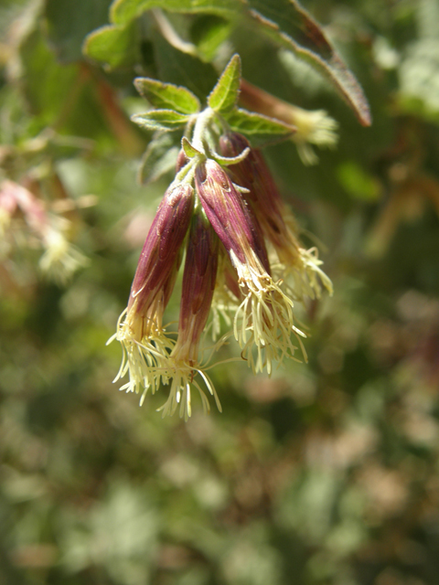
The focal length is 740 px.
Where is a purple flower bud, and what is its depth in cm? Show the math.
Location: (197, 288)
Opposite edges: (187, 361), (202, 215)
Apparent size = √((202 - 187)² + (361 - 215)²) = 147 px
Real size ≈ 1.4 cm
Distance from the camera = focal length × real size / apparent size = 740 × 1.4 / 147 = 7.0 cm
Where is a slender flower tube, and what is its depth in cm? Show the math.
Location: (250, 269)
Opposite edges: (209, 159), (277, 360)
Apparent size = √((277 - 209)² + (360 - 159)²) = 212 px
Real size ≈ 1.9 cm
Distance from the camera = focal length × real size / apparent size = 740 × 1.9 / 212 = 6.6 cm
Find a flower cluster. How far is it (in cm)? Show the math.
Location: (217, 270)
Opposite edges: (181, 415), (247, 141)
Apparent size = √((247 - 181)² + (415 - 141)²) = 282 px
Real size ≈ 2.7 cm
Distance from the camera = focal length × real size / apparent size = 740 × 2.7 / 282 = 7.1 cm
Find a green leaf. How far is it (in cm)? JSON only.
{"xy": [258, 124], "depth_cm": 7.4}
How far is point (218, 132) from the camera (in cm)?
7.4
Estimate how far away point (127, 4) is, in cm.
8.2
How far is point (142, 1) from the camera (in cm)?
8.3
